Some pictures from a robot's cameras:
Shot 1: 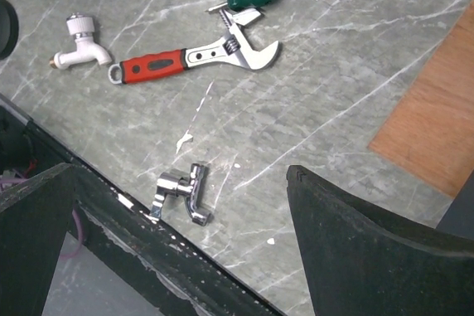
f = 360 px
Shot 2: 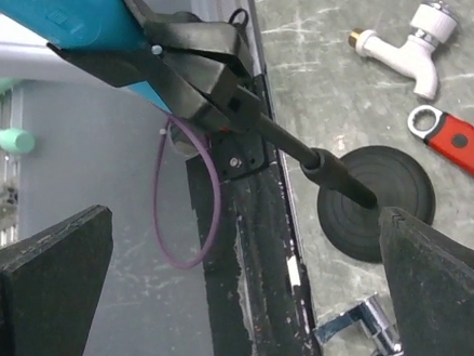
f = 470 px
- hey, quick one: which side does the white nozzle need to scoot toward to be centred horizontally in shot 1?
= right
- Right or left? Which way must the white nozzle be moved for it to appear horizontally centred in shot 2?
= left
